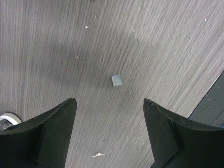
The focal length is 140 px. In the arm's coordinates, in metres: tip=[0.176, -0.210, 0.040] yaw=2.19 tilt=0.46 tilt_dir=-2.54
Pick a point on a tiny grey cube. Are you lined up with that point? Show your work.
Tiny grey cube: at (117, 80)
Where the gripper would land: (109, 89)
Gap right in the image ≈ 0.010 m
Gap up in the image ≈ 0.014 m
Image right, in the arm's axes = (cos(yaw), sin(yaw)) = (cos(2.19), sin(2.19)) = (-0.580, 0.814)
Image up, in the arm's axes = (-sin(yaw), cos(yaw)) = (-0.814, -0.580)
Move = gap right * image right + gap up * image up = 0.010 * (-0.580, 0.814) + 0.014 * (-0.814, -0.580) = (-0.017, 0.000) m
Target = tip + move = (0.176, -0.210) + (-0.017, 0.000) = (0.159, -0.210) m
Distance to move = sqrt((-0.017)^2 + 0.000^2) = 0.017 m
Lined up (within 0.02 m)? 0.017 < 0.02, so yes
